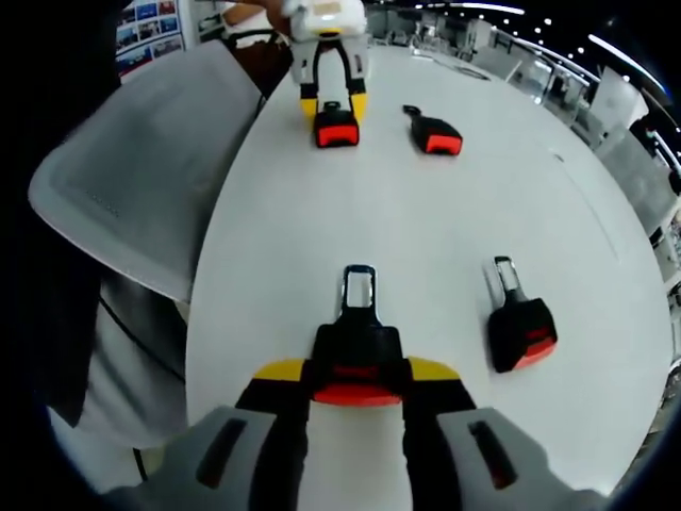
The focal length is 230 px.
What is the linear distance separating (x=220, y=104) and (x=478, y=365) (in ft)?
1.512

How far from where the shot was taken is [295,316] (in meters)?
0.143

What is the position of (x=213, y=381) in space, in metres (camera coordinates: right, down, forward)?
(-0.093, 0.083, 0.118)

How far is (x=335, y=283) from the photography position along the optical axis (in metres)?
0.155

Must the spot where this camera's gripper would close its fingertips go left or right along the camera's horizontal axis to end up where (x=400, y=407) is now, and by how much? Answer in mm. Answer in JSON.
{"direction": "right", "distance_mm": 28}

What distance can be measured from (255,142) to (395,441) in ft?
1.142

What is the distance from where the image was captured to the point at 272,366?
9.1cm

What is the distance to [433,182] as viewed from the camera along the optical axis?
20.6cm

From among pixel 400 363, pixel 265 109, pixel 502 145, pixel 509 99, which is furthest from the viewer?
pixel 509 99

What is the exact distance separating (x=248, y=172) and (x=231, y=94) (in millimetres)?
234

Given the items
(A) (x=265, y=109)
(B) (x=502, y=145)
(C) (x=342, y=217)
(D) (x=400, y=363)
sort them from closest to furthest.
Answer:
(D) (x=400, y=363)
(C) (x=342, y=217)
(B) (x=502, y=145)
(A) (x=265, y=109)

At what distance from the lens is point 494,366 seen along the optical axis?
4.72 inches

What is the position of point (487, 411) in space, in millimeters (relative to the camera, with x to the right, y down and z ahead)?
(46, 50, 51)

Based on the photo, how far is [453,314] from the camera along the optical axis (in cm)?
14.1

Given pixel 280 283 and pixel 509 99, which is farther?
pixel 509 99

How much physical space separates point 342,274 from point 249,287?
0.227 feet

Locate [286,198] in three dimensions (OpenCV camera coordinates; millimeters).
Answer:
(-56, -57, 197)

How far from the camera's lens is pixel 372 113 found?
11.44 inches

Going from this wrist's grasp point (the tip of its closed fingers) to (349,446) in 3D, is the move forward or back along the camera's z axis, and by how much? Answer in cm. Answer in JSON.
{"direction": "back", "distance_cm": 2.5}

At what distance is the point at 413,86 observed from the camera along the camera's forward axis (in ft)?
1.270

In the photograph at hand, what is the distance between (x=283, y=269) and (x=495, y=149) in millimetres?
332

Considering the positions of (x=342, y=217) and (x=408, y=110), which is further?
(x=408, y=110)

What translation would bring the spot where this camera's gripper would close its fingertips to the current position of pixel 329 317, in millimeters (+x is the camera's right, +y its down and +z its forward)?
(-16, -25, 18)

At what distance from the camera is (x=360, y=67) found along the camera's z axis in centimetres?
19.8

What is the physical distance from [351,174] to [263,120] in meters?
0.215

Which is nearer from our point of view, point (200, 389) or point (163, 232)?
point (200, 389)

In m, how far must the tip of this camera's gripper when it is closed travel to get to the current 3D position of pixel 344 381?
0.023
